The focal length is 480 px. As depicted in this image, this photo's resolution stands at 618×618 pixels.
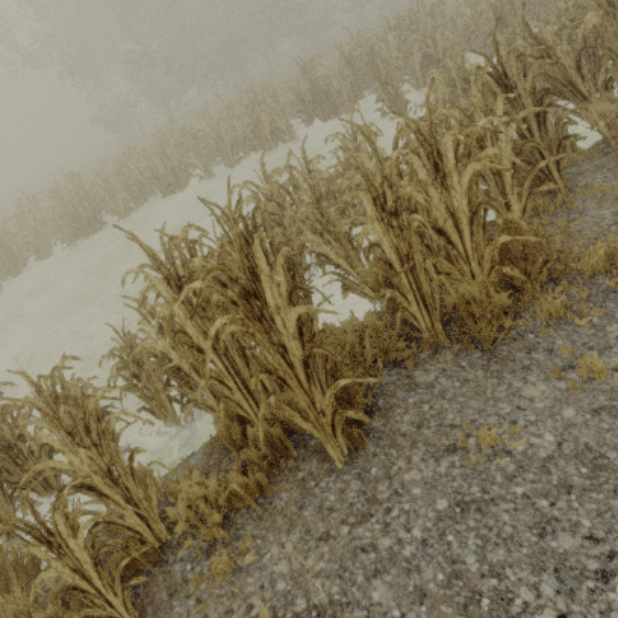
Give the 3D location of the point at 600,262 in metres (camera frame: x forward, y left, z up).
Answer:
(4.23, -2.30, 0.40)

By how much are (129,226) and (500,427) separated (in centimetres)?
1468

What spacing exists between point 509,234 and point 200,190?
13088 mm

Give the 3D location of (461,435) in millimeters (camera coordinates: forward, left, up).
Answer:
(3491, -980, -819)

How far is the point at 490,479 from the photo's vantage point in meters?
3.17

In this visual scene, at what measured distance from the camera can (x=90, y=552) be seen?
2942 mm

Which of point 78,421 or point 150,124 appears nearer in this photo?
point 78,421

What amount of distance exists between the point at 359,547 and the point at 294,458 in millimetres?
891

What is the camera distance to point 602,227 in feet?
15.7

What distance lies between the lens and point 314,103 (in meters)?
14.5

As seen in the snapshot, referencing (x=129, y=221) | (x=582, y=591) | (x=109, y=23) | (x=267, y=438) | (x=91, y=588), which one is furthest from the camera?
(x=109, y=23)

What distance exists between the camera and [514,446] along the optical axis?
3280mm

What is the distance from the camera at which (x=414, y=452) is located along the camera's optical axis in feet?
11.5

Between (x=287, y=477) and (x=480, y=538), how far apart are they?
1348 millimetres

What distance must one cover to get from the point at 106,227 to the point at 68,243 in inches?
76.9

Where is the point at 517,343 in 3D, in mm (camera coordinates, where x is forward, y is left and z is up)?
(3998, -1555, -234)

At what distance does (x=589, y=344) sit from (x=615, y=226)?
1622 mm

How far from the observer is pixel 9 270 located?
1443 cm

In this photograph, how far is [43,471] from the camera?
461 centimetres

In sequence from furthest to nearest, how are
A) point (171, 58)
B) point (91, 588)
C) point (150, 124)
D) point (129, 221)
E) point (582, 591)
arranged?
point (150, 124) → point (171, 58) → point (129, 221) → point (91, 588) → point (582, 591)

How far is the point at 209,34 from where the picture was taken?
30702mm

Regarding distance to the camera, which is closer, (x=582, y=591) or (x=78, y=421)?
(x=582, y=591)

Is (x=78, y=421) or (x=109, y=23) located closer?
(x=78, y=421)
